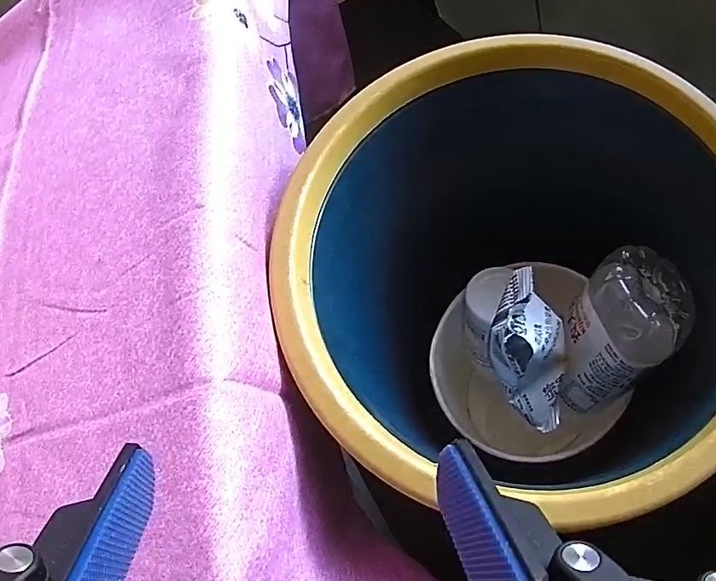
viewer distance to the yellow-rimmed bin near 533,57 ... 25 cm
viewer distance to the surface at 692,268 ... 24 cm
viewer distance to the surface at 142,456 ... 11 cm
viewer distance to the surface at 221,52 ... 25 cm
